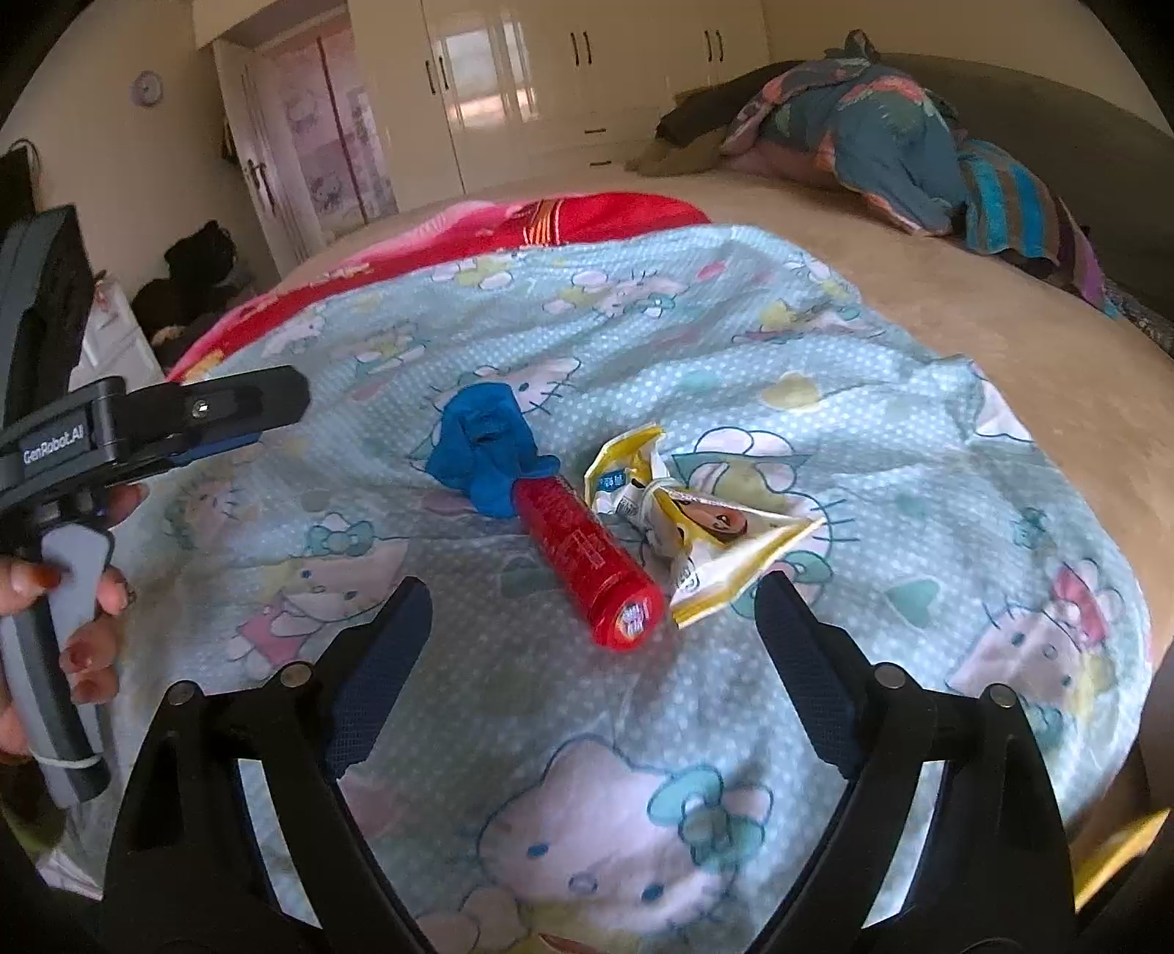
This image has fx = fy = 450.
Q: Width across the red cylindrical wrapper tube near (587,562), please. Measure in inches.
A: Maybe 1.1in.
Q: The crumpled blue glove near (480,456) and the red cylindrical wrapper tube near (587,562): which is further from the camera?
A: The crumpled blue glove sits farther back.
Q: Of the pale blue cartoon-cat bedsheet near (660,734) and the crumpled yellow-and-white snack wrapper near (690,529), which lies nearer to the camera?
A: The pale blue cartoon-cat bedsheet is closest.
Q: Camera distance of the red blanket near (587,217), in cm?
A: The camera is 53.9cm from the red blanket near (587,217).
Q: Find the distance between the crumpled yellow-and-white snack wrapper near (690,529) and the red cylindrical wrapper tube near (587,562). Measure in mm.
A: 45mm
